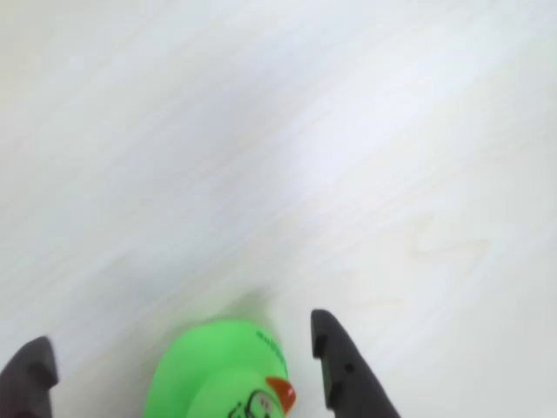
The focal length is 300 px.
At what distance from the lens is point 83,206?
6.18 inches

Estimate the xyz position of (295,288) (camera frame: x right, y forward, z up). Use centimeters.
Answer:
(2.2, 15.7, -3.1)

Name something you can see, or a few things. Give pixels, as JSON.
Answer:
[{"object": "green duck", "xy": [217, 374]}]

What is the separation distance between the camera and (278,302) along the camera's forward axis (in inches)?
6.15

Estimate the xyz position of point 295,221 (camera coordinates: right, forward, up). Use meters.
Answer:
(0.022, 0.160, 0.004)

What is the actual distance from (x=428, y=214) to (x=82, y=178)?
0.604 ft

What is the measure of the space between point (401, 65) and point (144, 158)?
0.149m

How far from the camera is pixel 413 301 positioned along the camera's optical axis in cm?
15.9

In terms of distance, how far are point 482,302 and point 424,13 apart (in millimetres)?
162

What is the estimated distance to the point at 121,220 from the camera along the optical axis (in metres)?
0.157

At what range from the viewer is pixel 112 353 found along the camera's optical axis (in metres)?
0.152

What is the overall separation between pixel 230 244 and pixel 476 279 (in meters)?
0.132

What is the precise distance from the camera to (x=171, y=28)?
6.41 inches

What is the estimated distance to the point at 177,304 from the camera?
0.507 feet

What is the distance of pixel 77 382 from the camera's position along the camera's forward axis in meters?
0.149
